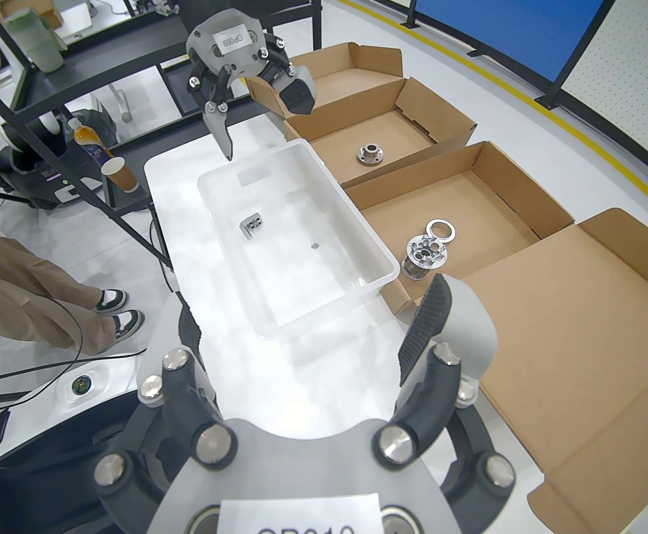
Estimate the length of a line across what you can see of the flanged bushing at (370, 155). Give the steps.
Actual size ≈ 5.8 cm
Edges: (357, 155), (383, 155)
Size in pixels = 383 - 357 = 26 px
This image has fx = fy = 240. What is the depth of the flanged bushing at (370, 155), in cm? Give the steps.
Distance = focal length × actual size / size in pixels = 240 × 5.8 / 26 = 53.5 cm
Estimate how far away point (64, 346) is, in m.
0.793
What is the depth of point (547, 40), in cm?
138.7
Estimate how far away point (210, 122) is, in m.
0.249
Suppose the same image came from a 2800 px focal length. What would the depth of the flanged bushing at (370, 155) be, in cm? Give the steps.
Distance = focal length × actual size / size in pixels = 2800 × 5.8 / 26 = 624.6 cm
